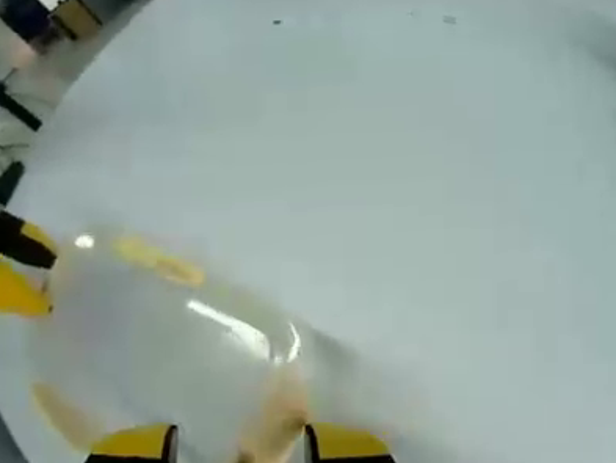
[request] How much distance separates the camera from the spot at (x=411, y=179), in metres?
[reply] 0.223 m
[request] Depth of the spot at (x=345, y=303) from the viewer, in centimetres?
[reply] 19.6 cm
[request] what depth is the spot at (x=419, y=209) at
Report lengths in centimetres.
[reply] 21.1 cm
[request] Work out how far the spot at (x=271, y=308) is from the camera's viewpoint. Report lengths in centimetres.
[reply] 20.5 cm
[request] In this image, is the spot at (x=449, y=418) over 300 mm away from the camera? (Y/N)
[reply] N
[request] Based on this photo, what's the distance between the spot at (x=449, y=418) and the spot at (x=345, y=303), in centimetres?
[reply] 9.3 cm
